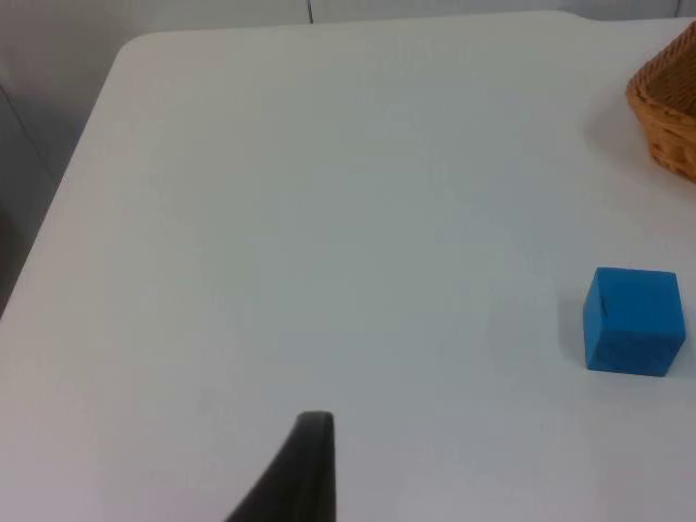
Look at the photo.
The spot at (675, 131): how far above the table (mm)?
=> roughly 58mm
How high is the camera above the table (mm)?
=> roughly 391mm
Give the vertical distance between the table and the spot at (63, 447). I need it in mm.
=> roughly 0mm
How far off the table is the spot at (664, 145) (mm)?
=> roughly 30mm
